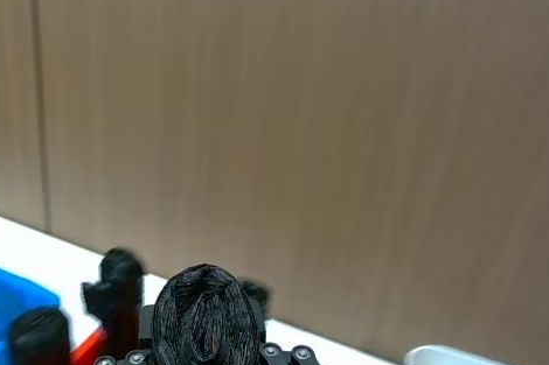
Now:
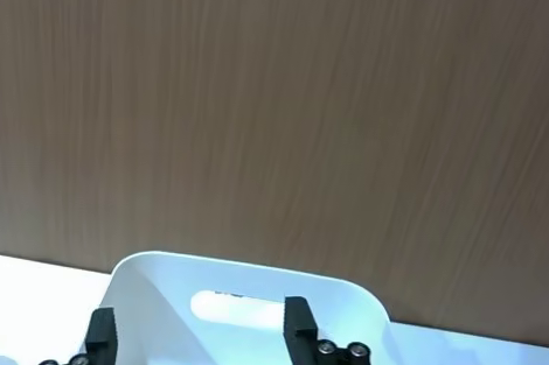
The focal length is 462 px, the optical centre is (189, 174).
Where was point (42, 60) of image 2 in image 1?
[327, 152]
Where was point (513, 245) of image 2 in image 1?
out of view
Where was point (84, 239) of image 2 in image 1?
[328, 312]
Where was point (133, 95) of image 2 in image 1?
[411, 191]
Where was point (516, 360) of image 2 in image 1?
out of view
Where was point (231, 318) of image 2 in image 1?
out of view
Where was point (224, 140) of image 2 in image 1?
[502, 244]
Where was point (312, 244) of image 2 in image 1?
out of view
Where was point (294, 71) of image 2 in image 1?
out of view
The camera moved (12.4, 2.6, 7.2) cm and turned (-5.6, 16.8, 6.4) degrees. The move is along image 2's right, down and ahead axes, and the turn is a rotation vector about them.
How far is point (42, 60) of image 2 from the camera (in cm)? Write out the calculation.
Match in image 1: (327, 152)
Lens distortion: small
With the camera's turn undone = (327, 152) rotated by (5.6, -16.8, -6.4) degrees = (183, 101)
Shift in x = 183 - 42 = 141 px
Pixels from centre = 183 - 189 = -6 px
Depth = (focal length × move right - pixels from centre × move ahead) / shift = (462 × 12.4 - (-6) × 7.2) / 141 = (5728.8 - (-43.2)) / 141 = 5772 / 141 = 40.9 cm
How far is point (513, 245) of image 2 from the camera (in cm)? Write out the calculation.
Match in image 1: out of view, so can't triangulate
Estimated depth ≈ 41.2 cm
